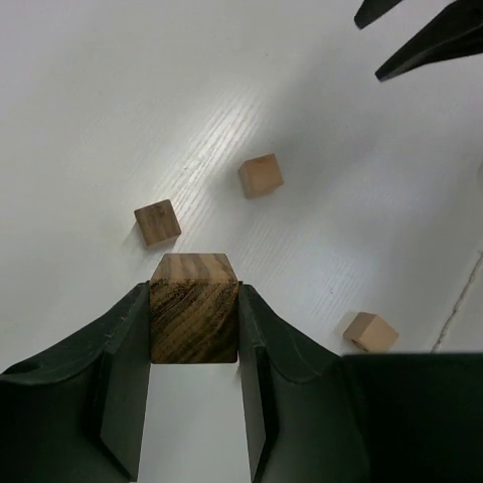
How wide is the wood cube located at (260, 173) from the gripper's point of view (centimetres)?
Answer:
3.5 centimetres
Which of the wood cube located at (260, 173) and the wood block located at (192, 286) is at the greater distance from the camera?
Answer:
the wood cube
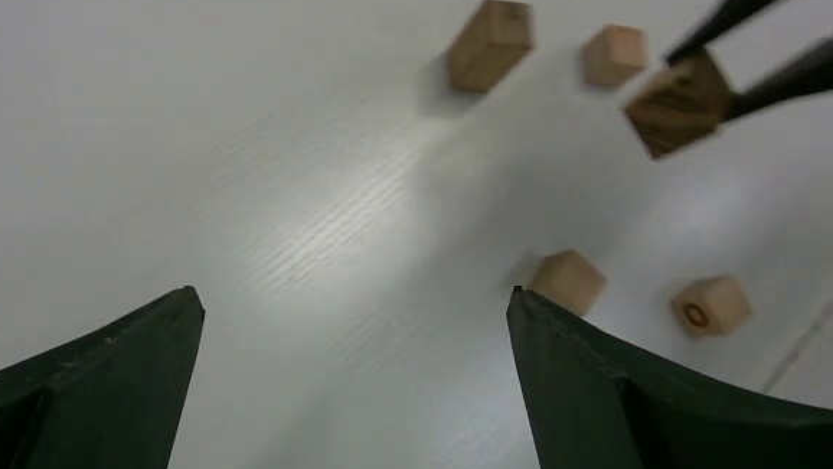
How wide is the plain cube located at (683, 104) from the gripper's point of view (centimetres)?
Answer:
3.3 centimetres
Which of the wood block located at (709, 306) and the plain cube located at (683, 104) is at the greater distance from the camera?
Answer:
the wood block
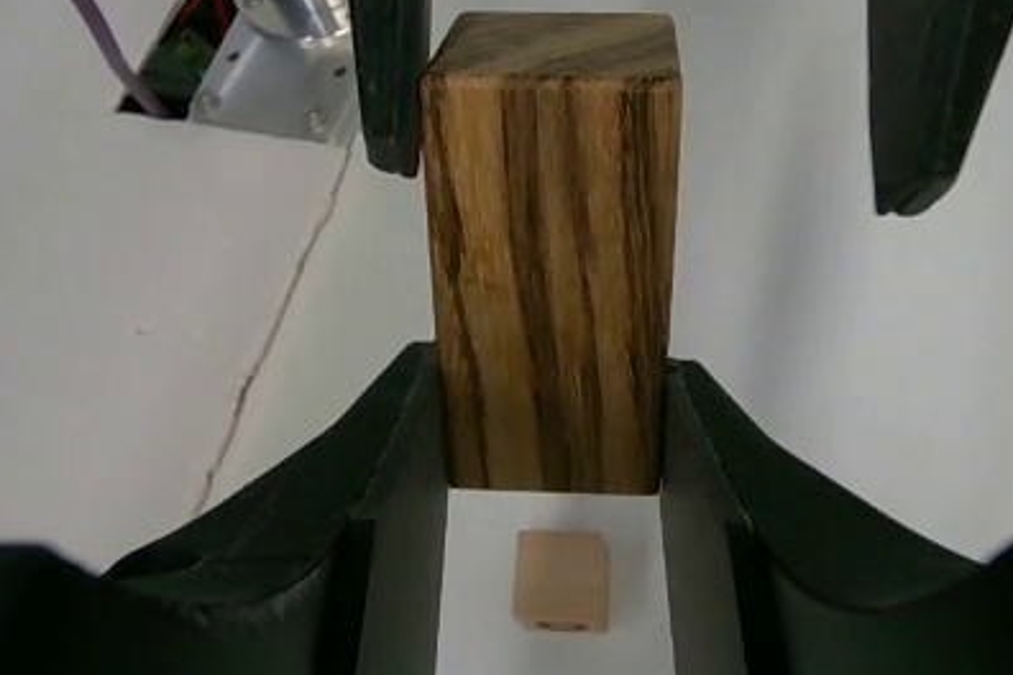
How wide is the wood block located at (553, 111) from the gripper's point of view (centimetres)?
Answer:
2.9 centimetres
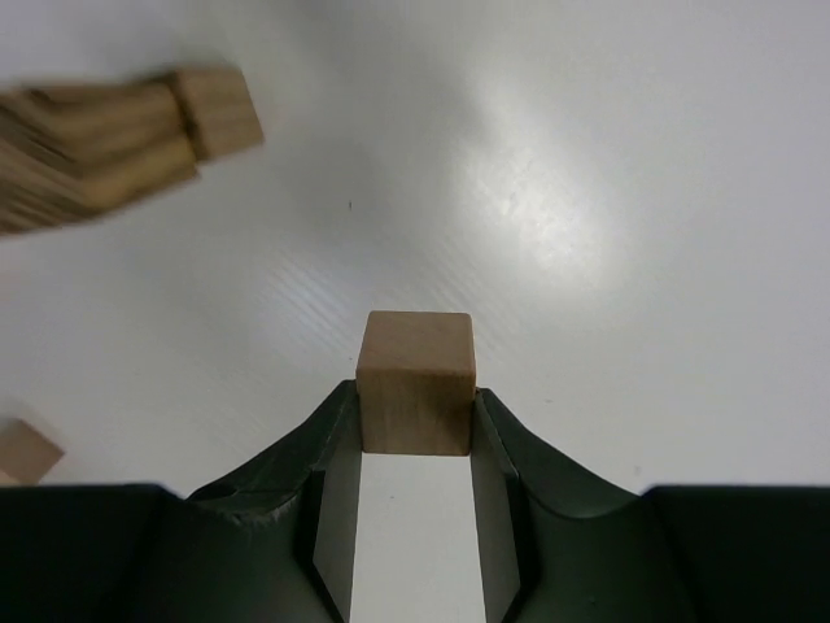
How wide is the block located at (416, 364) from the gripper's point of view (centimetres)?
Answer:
3.0 centimetres
